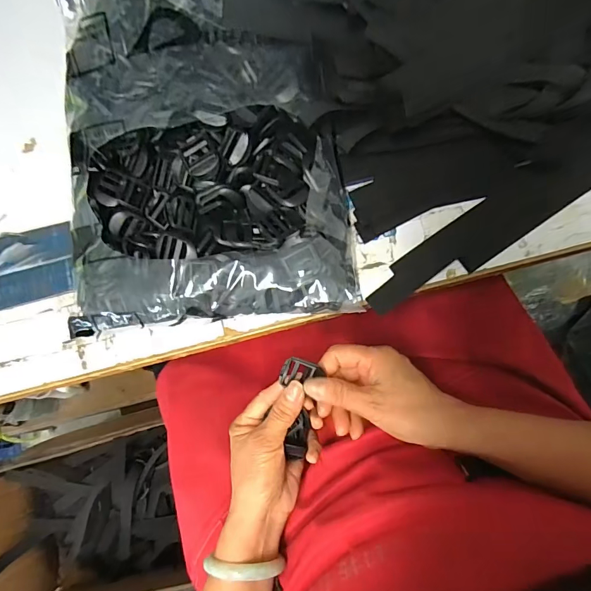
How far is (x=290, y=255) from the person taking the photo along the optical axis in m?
0.369

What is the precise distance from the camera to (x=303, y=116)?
0.394m

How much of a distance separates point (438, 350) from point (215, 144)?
0.306 meters

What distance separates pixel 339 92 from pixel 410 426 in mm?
298

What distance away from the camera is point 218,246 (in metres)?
0.384

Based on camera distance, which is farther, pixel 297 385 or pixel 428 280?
pixel 428 280

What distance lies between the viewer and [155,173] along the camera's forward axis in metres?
0.417

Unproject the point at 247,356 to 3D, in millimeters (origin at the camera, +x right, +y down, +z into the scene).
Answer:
(-62, 83, 508)

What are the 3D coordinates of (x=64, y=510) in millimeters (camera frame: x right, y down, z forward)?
(-467, 438, 748)

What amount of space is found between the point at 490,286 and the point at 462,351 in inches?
3.31

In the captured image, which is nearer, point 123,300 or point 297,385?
point 297,385

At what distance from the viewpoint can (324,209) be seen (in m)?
0.382

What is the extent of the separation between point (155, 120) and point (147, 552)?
0.839 metres

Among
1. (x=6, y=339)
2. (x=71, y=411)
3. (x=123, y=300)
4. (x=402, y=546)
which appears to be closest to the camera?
(x=402, y=546)

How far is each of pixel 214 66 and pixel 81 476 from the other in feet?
2.683

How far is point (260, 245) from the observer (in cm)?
36.6

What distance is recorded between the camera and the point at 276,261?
0.370 metres

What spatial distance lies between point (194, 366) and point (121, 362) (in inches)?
4.25

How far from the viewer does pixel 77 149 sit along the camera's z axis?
409mm

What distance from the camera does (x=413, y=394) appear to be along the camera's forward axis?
0.971ft

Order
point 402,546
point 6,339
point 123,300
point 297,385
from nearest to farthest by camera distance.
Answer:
point 402,546 → point 297,385 → point 123,300 → point 6,339

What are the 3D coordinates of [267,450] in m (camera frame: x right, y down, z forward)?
(-0.023, 0.131, 0.314)
